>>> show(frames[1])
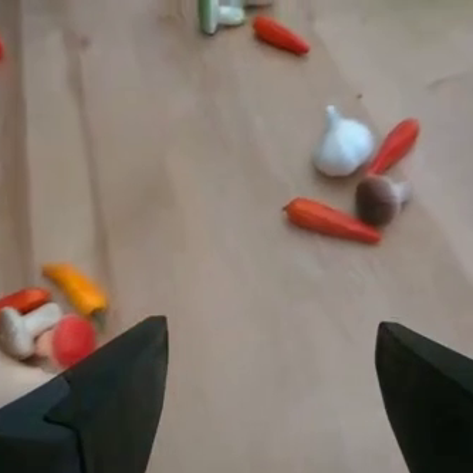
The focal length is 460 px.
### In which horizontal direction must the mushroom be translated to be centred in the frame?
left

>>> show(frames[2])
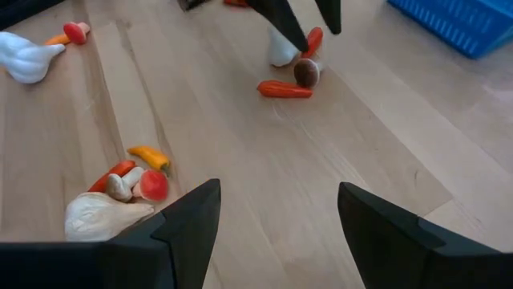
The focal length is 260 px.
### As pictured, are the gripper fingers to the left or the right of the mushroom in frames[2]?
right

